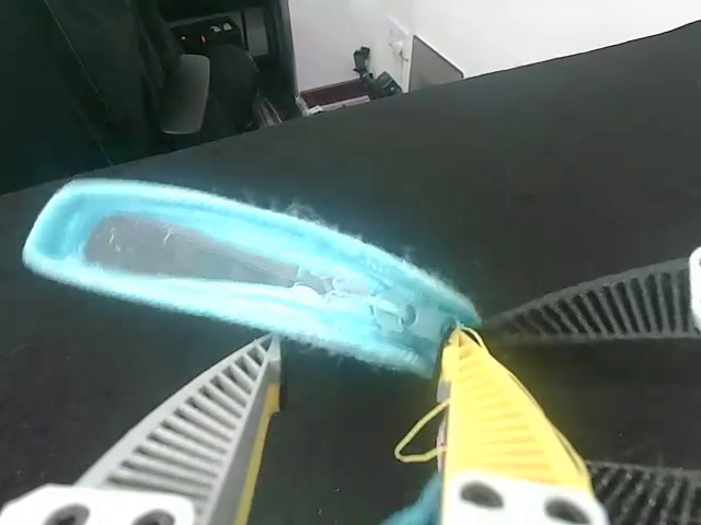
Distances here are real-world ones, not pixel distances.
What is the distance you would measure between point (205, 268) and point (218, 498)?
0.242 feet

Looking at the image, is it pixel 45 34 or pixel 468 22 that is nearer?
pixel 45 34

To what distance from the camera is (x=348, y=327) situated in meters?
0.137

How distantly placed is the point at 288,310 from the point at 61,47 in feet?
1.708

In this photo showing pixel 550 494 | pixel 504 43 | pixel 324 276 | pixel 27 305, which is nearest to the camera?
pixel 550 494

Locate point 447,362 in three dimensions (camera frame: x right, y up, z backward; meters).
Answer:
(0.028, -0.027, -0.127)

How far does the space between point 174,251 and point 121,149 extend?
1.761 ft

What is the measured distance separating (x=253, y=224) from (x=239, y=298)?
2.2 cm

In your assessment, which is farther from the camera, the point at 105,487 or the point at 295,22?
the point at 295,22

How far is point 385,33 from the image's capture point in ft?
5.232

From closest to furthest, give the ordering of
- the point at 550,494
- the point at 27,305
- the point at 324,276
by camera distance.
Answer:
the point at 550,494 → the point at 324,276 → the point at 27,305

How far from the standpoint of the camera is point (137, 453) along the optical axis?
0.094 m

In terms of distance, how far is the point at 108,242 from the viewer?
14.6 centimetres

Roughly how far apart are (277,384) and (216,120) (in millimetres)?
665

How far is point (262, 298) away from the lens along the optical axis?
0.141m

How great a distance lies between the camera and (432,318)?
0.144m

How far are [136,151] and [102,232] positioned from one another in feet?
1.754

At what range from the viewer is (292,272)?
14.4cm

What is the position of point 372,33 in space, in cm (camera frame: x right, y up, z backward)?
(11.1, 71.6, -160.6)

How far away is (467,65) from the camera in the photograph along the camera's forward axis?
52.28 inches

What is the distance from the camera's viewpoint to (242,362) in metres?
0.130

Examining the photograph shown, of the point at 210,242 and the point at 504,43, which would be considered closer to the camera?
the point at 210,242

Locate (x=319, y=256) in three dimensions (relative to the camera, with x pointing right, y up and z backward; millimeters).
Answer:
(-5, 0, -143)
